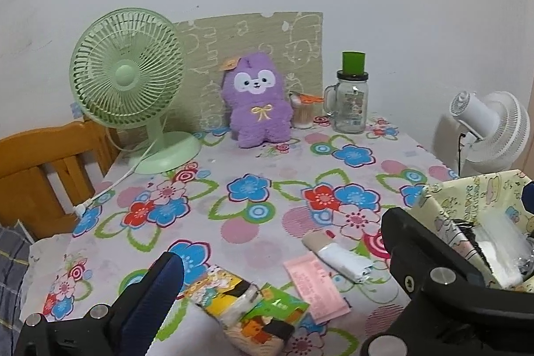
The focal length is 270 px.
Which way, leftward or rightward in the camera's view, must the purple plush be slid to knock into the green desk fan?
leftward

The green desk fan would end up on which side, right or left, if the picture were turned through 180°?
right

After exchanging the positions of the purple plush and the green desk fan, would the camera see the green desk fan as the nearer of the two?
no

